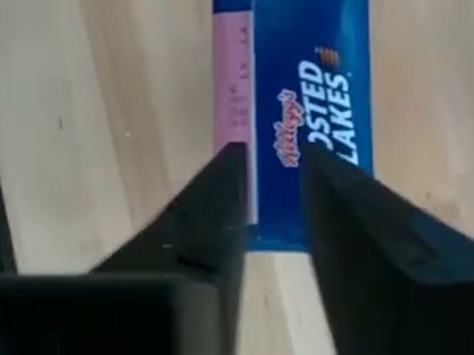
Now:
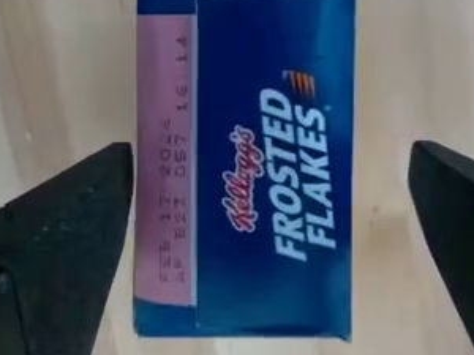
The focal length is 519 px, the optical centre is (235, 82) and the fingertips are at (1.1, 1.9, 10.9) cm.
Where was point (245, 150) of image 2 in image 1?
[290, 106]
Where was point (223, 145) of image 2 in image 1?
[274, 103]
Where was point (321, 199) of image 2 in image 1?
[347, 142]
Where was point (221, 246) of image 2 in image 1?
[275, 179]
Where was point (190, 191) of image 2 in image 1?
[251, 137]
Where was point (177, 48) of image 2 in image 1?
[240, 35]
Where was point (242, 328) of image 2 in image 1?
[290, 241]
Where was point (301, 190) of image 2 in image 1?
[331, 135]
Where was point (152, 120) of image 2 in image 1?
[224, 87]
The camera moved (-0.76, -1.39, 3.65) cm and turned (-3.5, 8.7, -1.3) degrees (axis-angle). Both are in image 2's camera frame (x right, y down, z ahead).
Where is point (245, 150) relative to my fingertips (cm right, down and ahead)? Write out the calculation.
Match in image 1: (290, 106)
Lens distortion: small
Without the rotation = (290, 106) rotated by (3.5, -8.7, 1.3) degrees = (211, 75)
Shift in y = 75 − 150 = -75 px
Pixels from centre = 75 − 82 = -7 px
Depth = (focal length × move down − pixels from centre × move ahead) / shift = (519 × (-1.39) − (-7) × 3.65) / (-75) = (-721.41 − (-25.55)) / (-75) = -695.86 / (-75) = 9.3 cm
Right of the camera = (x − centre x) × depth / focal length = (245 − 235) × 9.3 / 519 = 0.2 cm
Down from the camera = (y − centre y) × depth / focal length = (150 − 82) × 9.3 / 519 = 1.2 cm
Offset = (right, down, depth) − fingertips = (0.2, 1.2, 9.3) − (1.1, 1.9, 10.9) = (-0.9, -0.7, -1.6) cm
Between the fingers? maybe
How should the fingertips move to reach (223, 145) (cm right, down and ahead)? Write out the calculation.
Match in image 1: (274, 103)
Lens distortion: small
Without the rotation = (274, 103) rotated by (3.5, -8.7, 1.3) degrees = (195, 71)
Shift in y = 71 − 145 = -74 px
Pixels from centre = 71 − 82 = -11 px
Depth = (focal length × move down − pixels from centre × move ahead) / shift = (519 × (-1.39) − (-11) × 3.65) / (-74) = (-721.41 − (-40.15)) / (-74) = -681.26 / (-74) = 9.2 cm
Right of the camera = (x − centre x) × depth / focal length = (223 − 235) × 9.2 / 519 = -0.2 cm
Down from the camera = (y − centre y) × depth / focal length = (145 − 82) × 9.2 / 519 = 1.1 cm
Offset = (right, down, depth) − fingertips = (-0.2, 1.1, 9.2) − (1.1, 1.9, 10.9) = (-1.3, -0.8, -1.7) cm
Between the fingers? maybe
